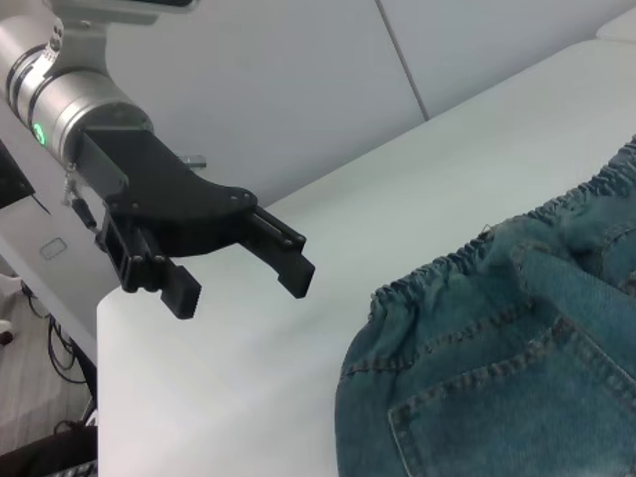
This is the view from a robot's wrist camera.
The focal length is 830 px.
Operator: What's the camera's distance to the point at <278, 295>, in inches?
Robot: 26.9in.
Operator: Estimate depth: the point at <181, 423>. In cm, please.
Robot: 57.5cm.
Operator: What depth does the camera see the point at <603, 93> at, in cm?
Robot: 75.1cm.
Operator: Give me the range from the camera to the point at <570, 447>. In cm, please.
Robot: 38.7cm.
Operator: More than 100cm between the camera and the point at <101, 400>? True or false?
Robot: False.
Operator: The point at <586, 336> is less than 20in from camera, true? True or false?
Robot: True.
